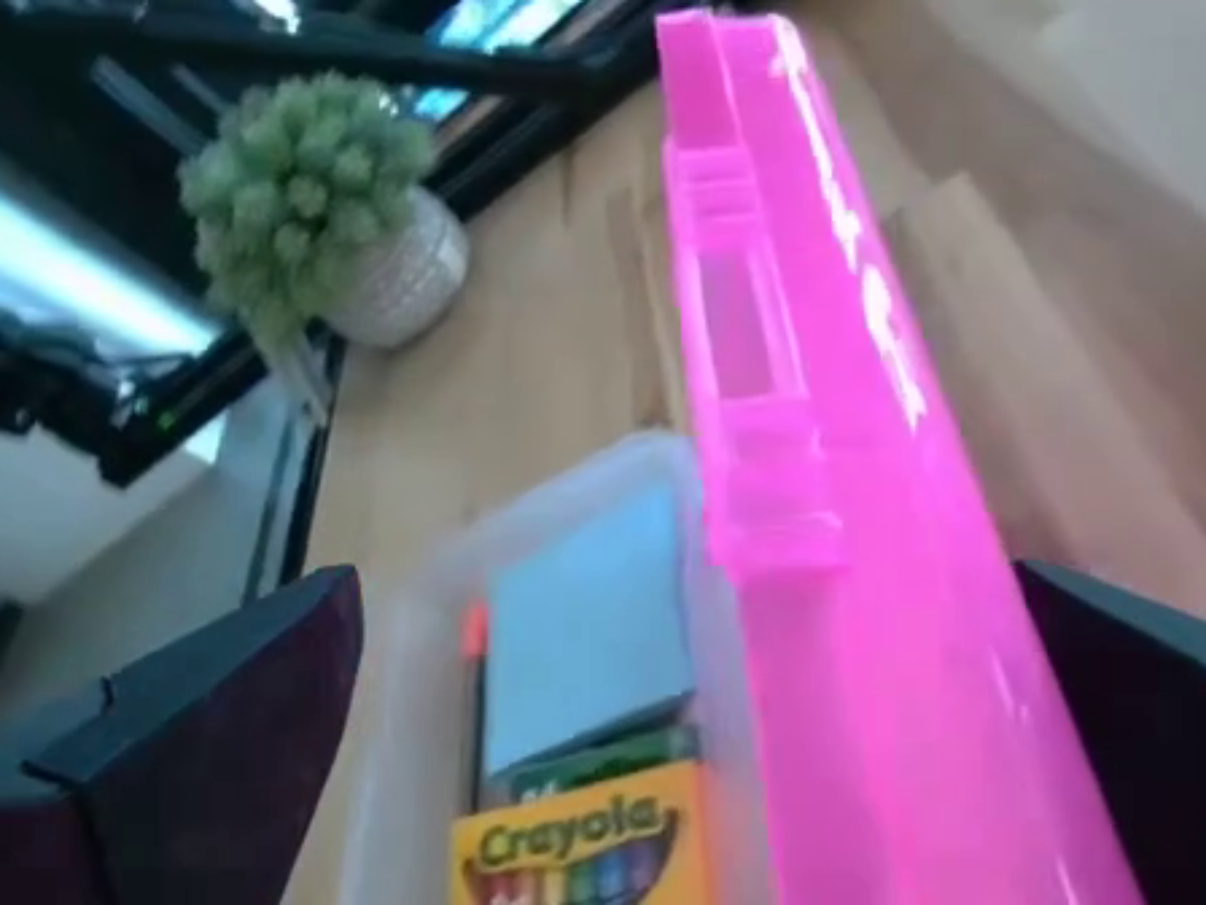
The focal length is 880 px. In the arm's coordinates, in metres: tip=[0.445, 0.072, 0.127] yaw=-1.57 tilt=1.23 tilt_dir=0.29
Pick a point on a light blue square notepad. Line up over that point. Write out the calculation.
Light blue square notepad: at (585, 637)
Where the gripper would land: (1040, 881)
Offset right in the image ≈ -0.095 m
Offset up in the image ≈ 0.076 m
Image right, in the arm's axes = (cos(yaw), sin(yaw)) = (cos(-1.57), sin(-1.57)) = (0.001, -1.000)
Image up, in the arm's axes = (-sin(yaw), cos(yaw)) = (1.000, 0.001)
Move = offset right × image right + offset up × image up = -0.095 × (0.001, -1.000) + 0.076 × (1.000, 0.001) = (0.076, 0.095) m
Target = tip + move = (0.445, 0.072) + (0.076, 0.095) = (0.521, 0.167) m
Distance to move = √(0.076² + 0.095²) = 0.122 m
Already lined up (within 0.02 m)? 0.122 ≥ 0.02, so no
